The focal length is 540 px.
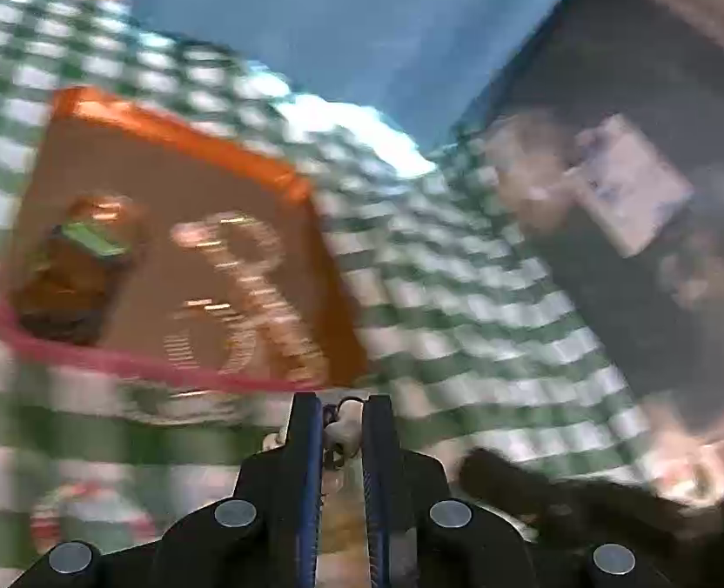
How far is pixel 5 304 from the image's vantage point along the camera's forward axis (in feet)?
0.76

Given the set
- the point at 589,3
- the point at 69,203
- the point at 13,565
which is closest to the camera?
the point at 13,565

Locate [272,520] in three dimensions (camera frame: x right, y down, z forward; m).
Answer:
(-0.014, 0.037, 0.082)

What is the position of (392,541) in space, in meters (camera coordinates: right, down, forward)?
(0.005, 0.039, 0.078)

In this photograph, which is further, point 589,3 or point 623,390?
point 589,3

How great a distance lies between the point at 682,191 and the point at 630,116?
0.409ft

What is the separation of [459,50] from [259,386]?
0.54m

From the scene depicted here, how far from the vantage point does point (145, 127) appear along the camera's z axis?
0.41m

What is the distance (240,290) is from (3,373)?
17.8 centimetres

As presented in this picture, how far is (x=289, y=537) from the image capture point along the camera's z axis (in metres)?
0.08

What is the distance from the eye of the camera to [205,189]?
16.47 inches

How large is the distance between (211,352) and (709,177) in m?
0.54

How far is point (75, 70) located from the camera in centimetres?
40.4

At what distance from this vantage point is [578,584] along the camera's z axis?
68 mm

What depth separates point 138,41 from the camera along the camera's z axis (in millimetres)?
512

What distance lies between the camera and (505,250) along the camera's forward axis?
2.303ft

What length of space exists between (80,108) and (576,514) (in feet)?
1.44

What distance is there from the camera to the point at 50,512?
0.631 ft

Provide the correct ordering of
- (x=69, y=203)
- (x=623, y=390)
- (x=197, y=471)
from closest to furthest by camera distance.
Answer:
(x=197, y=471), (x=69, y=203), (x=623, y=390)

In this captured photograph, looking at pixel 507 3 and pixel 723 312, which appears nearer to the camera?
pixel 723 312

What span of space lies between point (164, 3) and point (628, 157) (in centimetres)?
57.3

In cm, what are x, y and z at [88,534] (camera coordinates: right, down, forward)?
(-11.9, 10.9, 19.8)

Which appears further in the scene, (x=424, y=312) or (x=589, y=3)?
(x=589, y=3)
